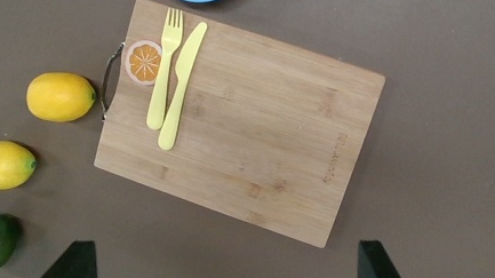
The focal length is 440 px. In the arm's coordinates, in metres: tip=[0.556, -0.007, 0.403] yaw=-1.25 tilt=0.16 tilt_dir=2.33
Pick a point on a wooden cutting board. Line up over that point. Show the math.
Wooden cutting board: pixel (277, 117)
Where the gripper would land: (294, 82)
Offset right in the image ~ -0.022 m
Offset up in the image ~ -0.043 m
Image right, in the arm's axes = (cos(yaw), sin(yaw)) = (cos(-1.25), sin(-1.25)) = (0.315, -0.949)
Image up, in the arm's axes = (-sin(yaw), cos(yaw)) = (0.949, 0.315)
Move = offset right * image right + offset up * image up = -0.022 * (0.315, -0.949) + (-0.043) * (0.949, 0.315) = (-0.048, 0.007) m
Goal = tip + move = (0.556, -0.007) + (-0.048, 0.007) = (0.508, 0.000) m
Distance to move = sqrt((-0.048)**2 + 0.007**2) = 0.049 m
Lined up already (within 0.02 m)? 0.049 >= 0.02, so no
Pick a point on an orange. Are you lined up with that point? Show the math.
Orange: pixel (142, 60)
Where the gripper would land: (294, 82)
Offset right in the image ~ -0.195 m
Offset up in the image ~ 0.031 m
Image right, in the arm's axes = (cos(yaw), sin(yaw)) = (cos(-1.25), sin(-1.25)) = (0.315, -0.949)
Image up, in the arm's axes = (-sin(yaw), cos(yaw)) = (0.949, 0.315)
Move = offset right * image right + offset up * image up = -0.195 * (0.315, -0.949) + 0.031 * (0.949, 0.315) = (-0.032, 0.195) m
Goal = tip + move = (0.556, -0.007) + (-0.032, 0.195) = (0.524, 0.188) m
Distance to move = sqrt((-0.032)**2 + 0.195**2) = 0.198 m
Lined up (within 0.02 m)? 0.198 >= 0.02, so no
